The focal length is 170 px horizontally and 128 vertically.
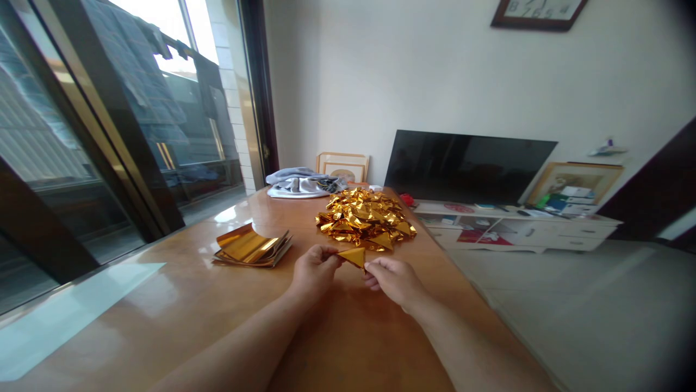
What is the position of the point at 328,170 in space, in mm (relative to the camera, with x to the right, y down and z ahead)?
(-205, -393, 1674)

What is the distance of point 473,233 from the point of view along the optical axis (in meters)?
2.074

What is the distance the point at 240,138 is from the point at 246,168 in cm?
30.5

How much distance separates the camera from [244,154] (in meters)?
1.398

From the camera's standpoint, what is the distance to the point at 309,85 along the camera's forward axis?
130.6cm

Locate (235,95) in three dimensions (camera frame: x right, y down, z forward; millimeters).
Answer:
(-747, -920, 1138)

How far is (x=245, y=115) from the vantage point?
3.911ft

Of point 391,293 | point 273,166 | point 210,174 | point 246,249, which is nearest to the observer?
point 391,293

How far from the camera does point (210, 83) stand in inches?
75.10

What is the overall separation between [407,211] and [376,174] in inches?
34.55

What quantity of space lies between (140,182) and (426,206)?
1697 mm

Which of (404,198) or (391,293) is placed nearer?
(391,293)

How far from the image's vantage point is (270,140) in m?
1.329

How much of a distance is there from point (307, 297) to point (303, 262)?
7.1 centimetres

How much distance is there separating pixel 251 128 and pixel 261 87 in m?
0.332

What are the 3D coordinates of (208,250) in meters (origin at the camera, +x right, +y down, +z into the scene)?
(-0.372, 0.174, 0.458)

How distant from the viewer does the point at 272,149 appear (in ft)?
4.466

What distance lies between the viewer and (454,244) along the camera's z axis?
5.265 feet

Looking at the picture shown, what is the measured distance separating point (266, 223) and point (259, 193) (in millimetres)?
425

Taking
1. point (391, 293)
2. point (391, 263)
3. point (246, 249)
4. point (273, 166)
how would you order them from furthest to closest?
point (273, 166) > point (246, 249) > point (391, 263) > point (391, 293)

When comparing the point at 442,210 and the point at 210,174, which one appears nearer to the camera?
the point at 210,174

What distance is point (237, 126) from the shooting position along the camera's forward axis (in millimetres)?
1288

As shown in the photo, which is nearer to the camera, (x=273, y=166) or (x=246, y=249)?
(x=246, y=249)
